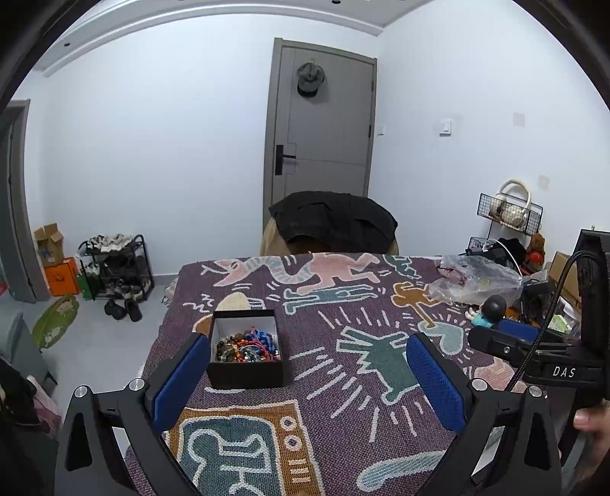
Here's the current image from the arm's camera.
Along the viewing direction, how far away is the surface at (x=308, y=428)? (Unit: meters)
0.243 m
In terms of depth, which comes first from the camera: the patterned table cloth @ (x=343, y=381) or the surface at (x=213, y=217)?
the patterned table cloth @ (x=343, y=381)
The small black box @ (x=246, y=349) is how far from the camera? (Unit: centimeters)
32.5 cm
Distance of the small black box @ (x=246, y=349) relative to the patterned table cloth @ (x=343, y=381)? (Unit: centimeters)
15.2 cm
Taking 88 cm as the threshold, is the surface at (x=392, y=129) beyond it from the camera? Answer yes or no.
yes
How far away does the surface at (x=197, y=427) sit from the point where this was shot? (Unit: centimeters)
21.8 cm
